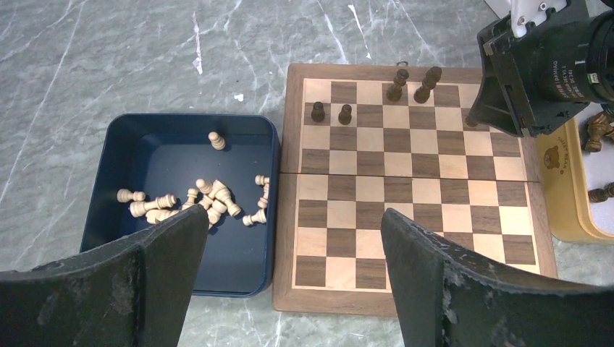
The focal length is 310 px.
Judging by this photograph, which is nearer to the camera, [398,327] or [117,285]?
[117,285]

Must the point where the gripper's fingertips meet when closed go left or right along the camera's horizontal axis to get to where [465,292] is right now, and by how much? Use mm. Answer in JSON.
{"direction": "right", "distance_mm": 42}

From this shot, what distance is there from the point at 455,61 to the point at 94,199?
462 millimetres

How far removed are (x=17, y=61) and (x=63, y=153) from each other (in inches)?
6.54

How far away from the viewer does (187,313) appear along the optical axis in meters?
0.335

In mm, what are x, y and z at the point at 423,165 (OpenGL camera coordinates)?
(131, 11, -348)

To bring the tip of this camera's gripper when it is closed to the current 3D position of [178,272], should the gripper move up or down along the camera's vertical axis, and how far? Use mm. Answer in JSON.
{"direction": "down", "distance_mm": 19}

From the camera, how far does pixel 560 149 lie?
1.110 feet

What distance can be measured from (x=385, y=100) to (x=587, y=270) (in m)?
0.289

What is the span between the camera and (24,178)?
383 mm

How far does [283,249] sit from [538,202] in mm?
278

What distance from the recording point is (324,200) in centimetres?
34.0

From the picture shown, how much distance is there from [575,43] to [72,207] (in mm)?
503

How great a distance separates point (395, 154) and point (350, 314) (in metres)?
0.177

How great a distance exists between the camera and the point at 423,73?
38.2 cm

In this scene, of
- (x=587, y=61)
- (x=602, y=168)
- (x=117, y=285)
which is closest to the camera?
(x=117, y=285)

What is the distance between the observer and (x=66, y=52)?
17.05 inches

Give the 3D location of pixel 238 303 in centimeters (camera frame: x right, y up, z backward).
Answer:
(-7.3, -13.8, -33.7)

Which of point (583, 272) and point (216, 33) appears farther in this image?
point (216, 33)

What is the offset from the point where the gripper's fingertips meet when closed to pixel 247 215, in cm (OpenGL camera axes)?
(-6.1, -2.8, -21.0)

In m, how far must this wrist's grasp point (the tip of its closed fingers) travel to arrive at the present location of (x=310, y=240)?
0.187

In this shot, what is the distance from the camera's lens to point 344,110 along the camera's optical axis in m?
0.344

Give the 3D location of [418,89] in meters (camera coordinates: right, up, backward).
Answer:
(0.130, 0.100, -0.361)

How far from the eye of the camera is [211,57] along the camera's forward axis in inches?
16.69

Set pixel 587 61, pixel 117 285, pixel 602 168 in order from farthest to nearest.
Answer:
1. pixel 602 168
2. pixel 587 61
3. pixel 117 285

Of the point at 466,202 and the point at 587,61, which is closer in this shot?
the point at 587,61

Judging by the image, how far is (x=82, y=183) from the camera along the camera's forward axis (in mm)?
379
